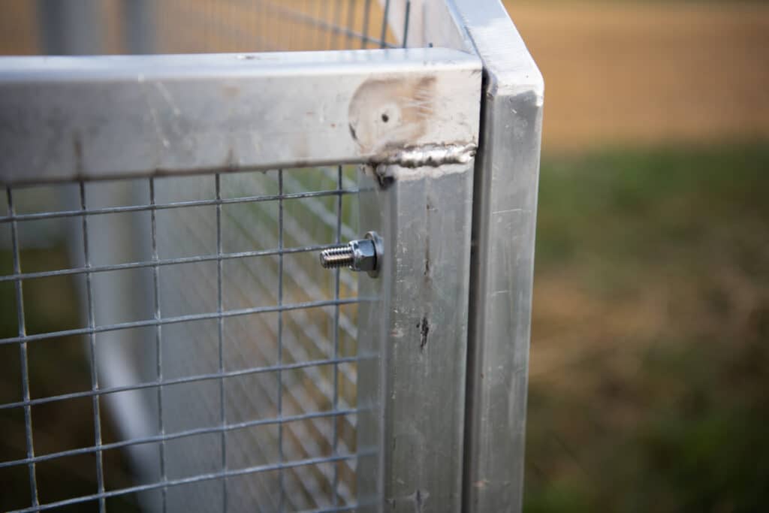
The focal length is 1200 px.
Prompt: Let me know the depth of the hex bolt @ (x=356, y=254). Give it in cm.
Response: 45.7

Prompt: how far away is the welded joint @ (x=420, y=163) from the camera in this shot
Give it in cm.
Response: 43.9

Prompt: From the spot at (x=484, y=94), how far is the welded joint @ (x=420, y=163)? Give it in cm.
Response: 3.5

